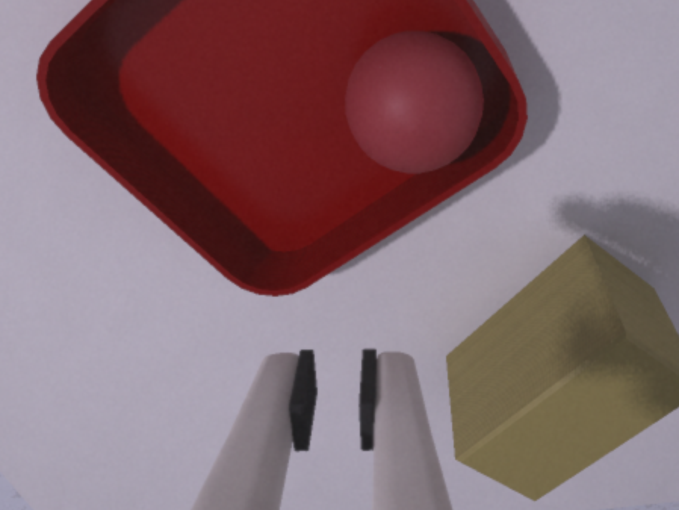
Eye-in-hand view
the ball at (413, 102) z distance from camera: 18.2 cm.
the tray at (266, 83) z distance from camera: 22.5 cm.
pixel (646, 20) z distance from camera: 20.5 cm.
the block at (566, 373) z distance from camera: 21.7 cm.
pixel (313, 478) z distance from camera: 35.3 cm.
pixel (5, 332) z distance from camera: 30.4 cm.
